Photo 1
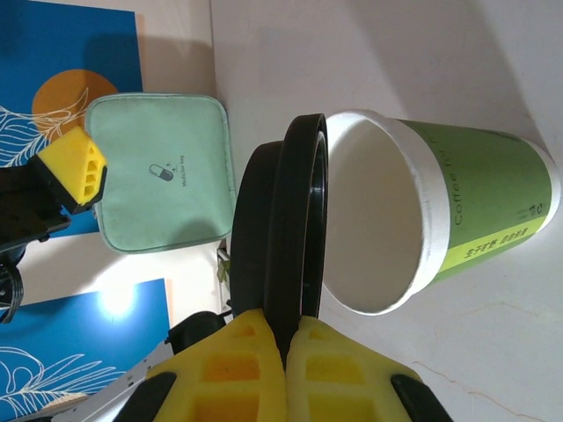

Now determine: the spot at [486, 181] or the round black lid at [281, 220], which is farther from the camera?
the spot at [486, 181]
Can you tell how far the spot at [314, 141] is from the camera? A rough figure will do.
10 centimeters
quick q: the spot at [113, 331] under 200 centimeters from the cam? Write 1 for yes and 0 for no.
1
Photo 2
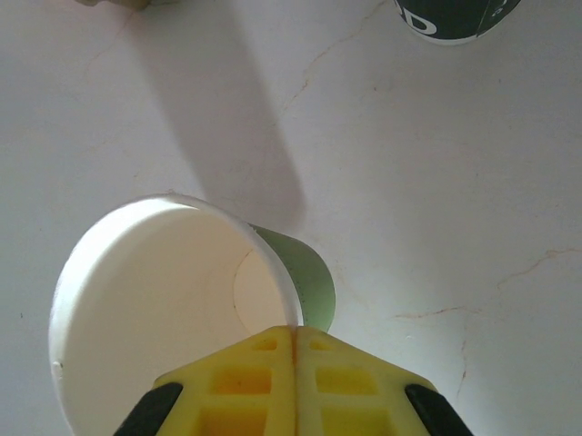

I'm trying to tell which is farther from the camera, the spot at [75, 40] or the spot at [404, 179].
the spot at [75, 40]
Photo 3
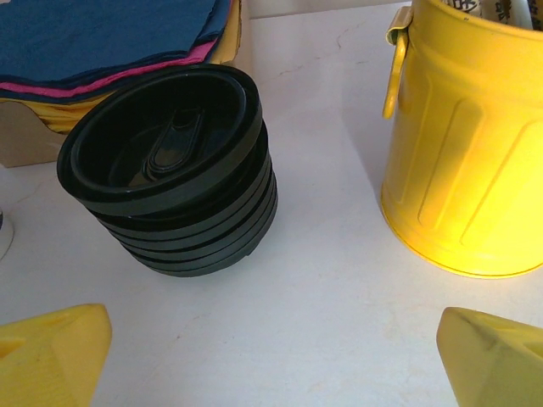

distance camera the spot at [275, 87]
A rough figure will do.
28 centimeters
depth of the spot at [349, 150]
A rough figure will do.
22 centimeters
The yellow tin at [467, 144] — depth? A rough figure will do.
11 centimeters
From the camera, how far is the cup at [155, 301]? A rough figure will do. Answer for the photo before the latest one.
14 centimeters
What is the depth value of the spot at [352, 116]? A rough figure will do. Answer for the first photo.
14 centimeters
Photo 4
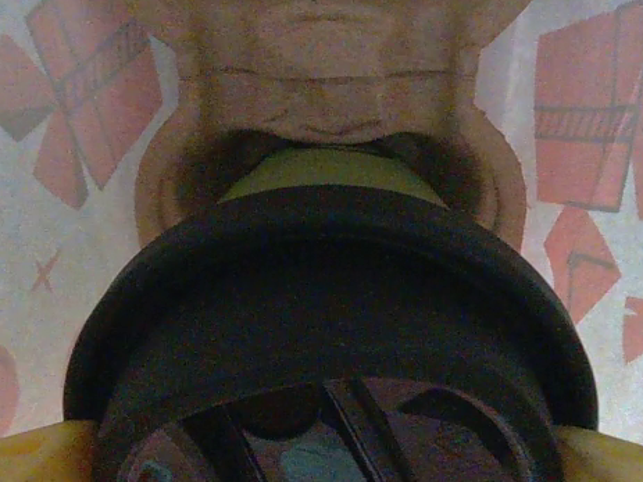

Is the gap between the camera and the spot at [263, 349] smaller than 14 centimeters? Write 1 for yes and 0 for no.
1
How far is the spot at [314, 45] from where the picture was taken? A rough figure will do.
12 centimeters
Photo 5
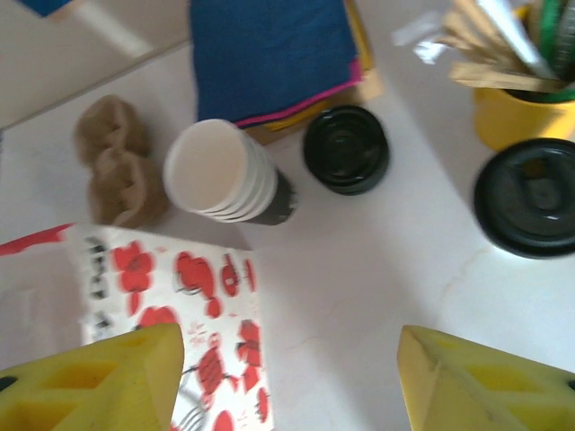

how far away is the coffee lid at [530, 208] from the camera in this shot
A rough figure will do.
24 centimeters
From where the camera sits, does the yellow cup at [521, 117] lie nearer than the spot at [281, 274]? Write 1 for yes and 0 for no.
1
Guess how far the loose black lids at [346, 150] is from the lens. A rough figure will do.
39 centimeters
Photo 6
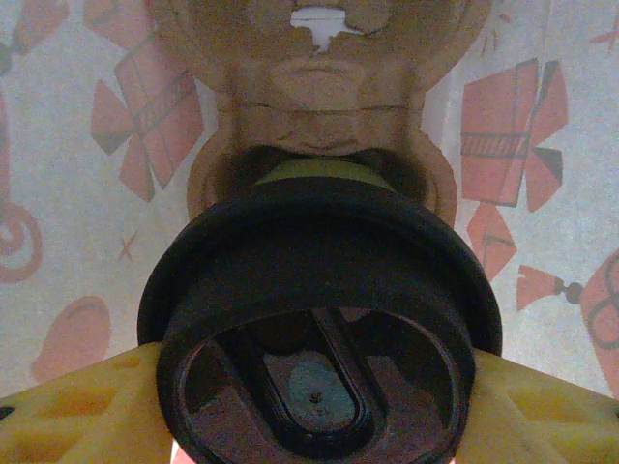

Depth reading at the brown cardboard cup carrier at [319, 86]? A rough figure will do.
12 centimeters
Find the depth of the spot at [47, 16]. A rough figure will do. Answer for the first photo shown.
59 centimeters
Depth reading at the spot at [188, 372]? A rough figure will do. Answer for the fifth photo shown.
29 centimeters
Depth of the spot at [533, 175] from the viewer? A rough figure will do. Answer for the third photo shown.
11 centimeters
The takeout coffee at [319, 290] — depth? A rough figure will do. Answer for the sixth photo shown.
6 centimeters
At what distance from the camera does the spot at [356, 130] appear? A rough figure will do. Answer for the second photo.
21 centimeters
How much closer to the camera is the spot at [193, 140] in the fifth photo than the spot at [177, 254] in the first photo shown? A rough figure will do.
44 centimeters
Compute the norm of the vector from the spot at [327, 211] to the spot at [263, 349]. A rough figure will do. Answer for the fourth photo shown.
2 centimeters
